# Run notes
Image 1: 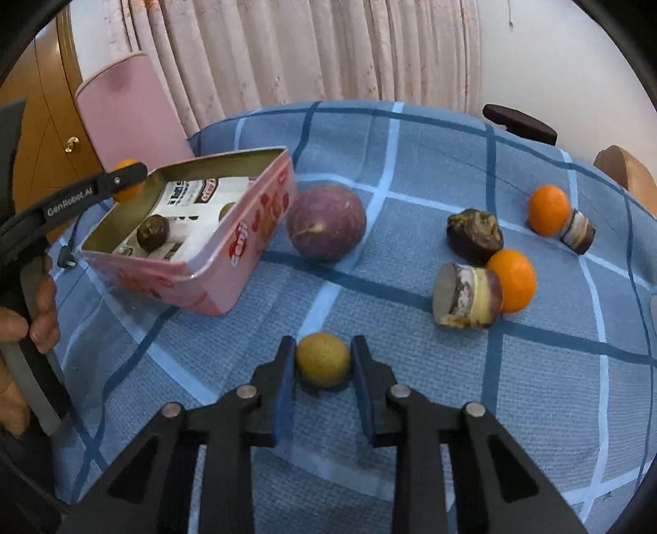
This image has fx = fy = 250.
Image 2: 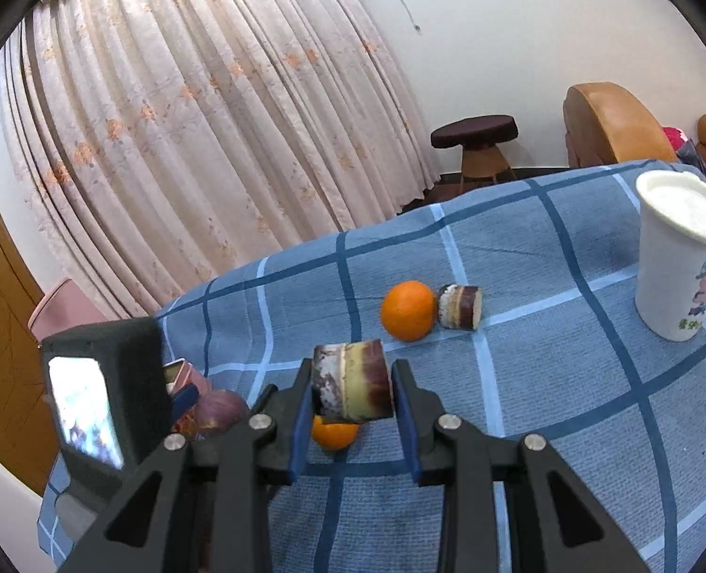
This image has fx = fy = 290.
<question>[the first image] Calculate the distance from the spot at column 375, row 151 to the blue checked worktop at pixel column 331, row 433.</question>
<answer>0.252 meters</answer>
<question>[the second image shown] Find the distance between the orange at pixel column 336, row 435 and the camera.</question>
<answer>0.168 meters</answer>
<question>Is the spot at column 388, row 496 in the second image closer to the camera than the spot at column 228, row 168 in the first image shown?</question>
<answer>Yes</answer>
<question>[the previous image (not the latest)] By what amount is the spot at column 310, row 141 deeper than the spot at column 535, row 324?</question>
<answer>0.147 meters</answer>
